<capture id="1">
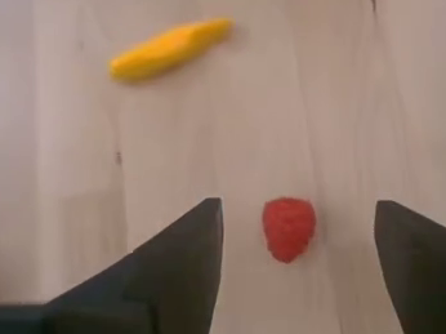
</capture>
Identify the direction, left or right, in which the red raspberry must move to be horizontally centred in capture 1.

left

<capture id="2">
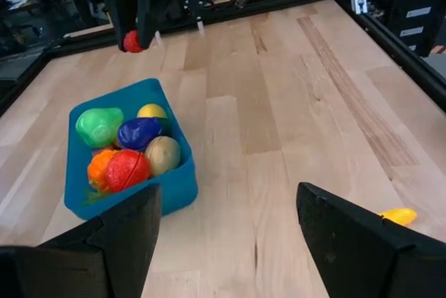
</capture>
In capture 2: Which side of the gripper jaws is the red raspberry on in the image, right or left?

left

